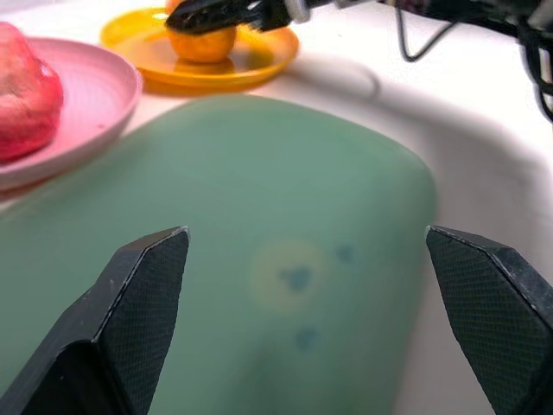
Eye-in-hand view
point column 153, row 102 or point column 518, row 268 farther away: point column 153, row 102
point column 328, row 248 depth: 19 centimeters
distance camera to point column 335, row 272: 18 centimeters
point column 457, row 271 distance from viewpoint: 9 centimeters
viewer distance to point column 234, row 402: 13 centimeters
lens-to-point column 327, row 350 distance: 15 centimeters
